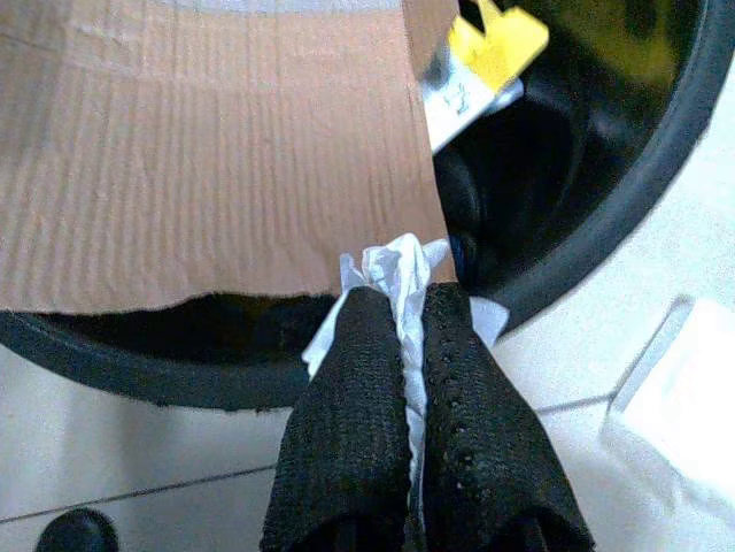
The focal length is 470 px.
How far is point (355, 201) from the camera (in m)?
0.183
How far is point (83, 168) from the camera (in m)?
0.159
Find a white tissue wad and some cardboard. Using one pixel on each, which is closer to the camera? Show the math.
White tissue wad: at (670, 420), depth ≈ 35.2 cm
Cardboard: at (195, 148), depth ≈ 17.8 cm
Compare the depths: 17.8 < 35.2
Closer: cardboard
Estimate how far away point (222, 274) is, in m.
0.154
